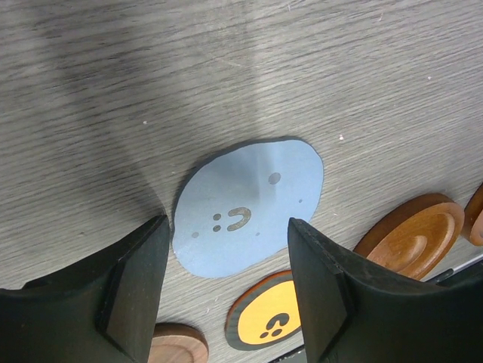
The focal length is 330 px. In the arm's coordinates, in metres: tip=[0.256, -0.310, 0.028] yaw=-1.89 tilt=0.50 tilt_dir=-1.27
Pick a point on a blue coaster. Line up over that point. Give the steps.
Blue coaster: at (253, 188)
Going straight down, the gripper lands at: (217, 209)
Error right in the picture ~ 0.018 m
Error up in the picture ~ 0.008 m
Picture right, in the arm's axes = (cos(yaw), sin(yaw)) = (cos(-1.89), sin(-1.89)) = (-0.314, -0.949)
Picture up, in the arm's axes = (-sin(yaw), cos(yaw)) = (0.949, -0.314)
Move = error right * picture right + error up * picture up = 0.018 * (-0.314, -0.949) + 0.008 * (0.949, -0.314) = (0.002, -0.020) m
New position = tip + move = (0.256, -0.310) + (0.002, -0.020) = (0.258, -0.330) m
Distance to move = sqrt(0.002**2 + (-0.020)**2) = 0.02010 m
Lined up before the move (within 0.02 m)? 0.02010 >= 0.02, so no
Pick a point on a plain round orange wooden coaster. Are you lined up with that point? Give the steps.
Plain round orange wooden coaster: at (178, 343)
Going straight down, the gripper lands at: (217, 209)
Error right in the picture ~ -0.029 m
Error up in the picture ~ -0.095 m
Picture right, in the arm's axes = (cos(yaw), sin(yaw)) = (cos(-1.89), sin(-1.89)) = (-0.314, -0.949)
Picture up, in the arm's axes = (-sin(yaw), cos(yaw)) = (0.949, -0.314)
Move = error right * picture right + error up * picture up = -0.029 * (-0.314, -0.949) + (-0.095) * (0.949, -0.314) = (-0.081, 0.057) m
New position = tip + move = (0.256, -0.310) + (-0.081, 0.057) = (0.175, -0.253) m
Distance to move = sqrt((-0.081)**2 + 0.057**2) = 0.099 m
Lined up (within 0.02 m)? 0.099 >= 0.02, so no
